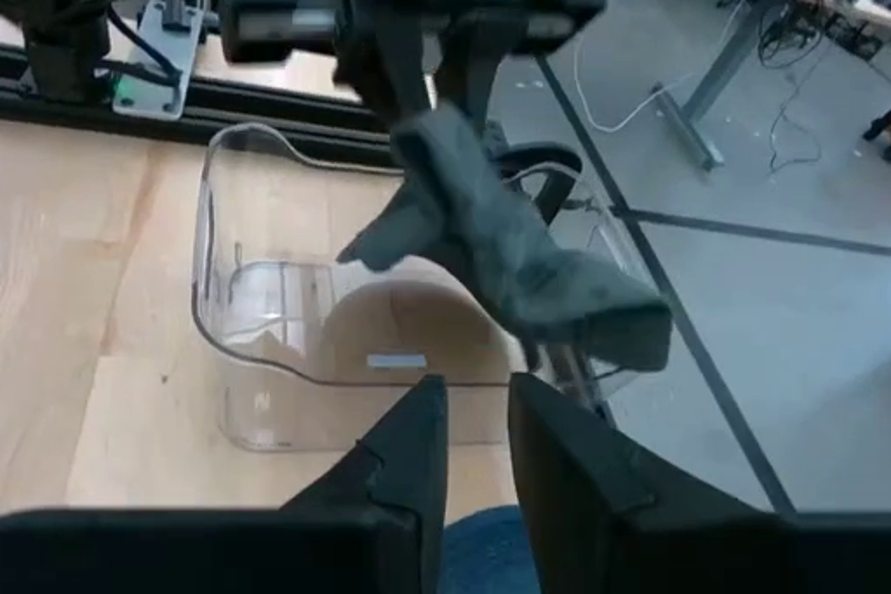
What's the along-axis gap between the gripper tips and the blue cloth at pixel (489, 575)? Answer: Roughly 11.4 centimetres
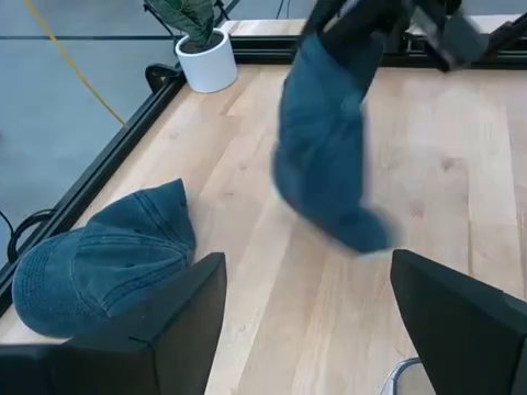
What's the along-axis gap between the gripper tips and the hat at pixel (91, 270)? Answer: Roughly 21.5 centimetres
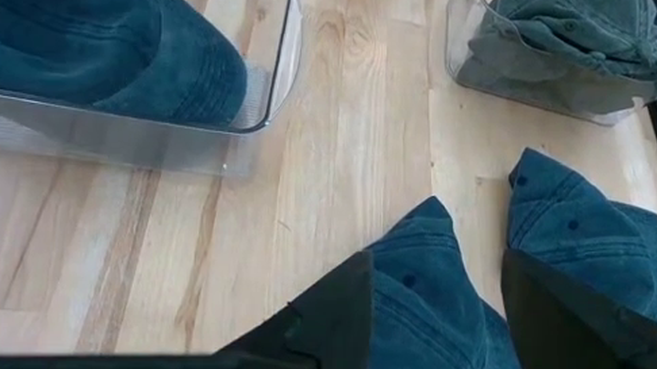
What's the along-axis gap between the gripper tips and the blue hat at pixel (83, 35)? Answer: Roughly 21.4 centimetres
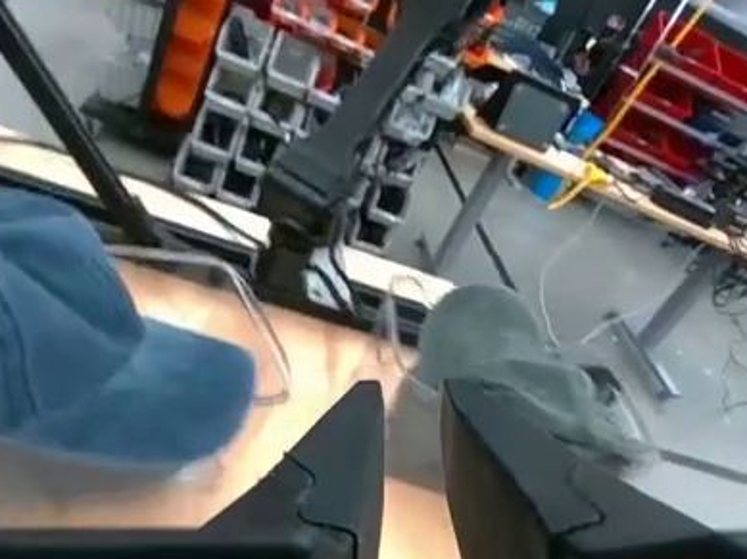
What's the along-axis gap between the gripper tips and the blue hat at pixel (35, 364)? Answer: Roughly 18.8 centimetres
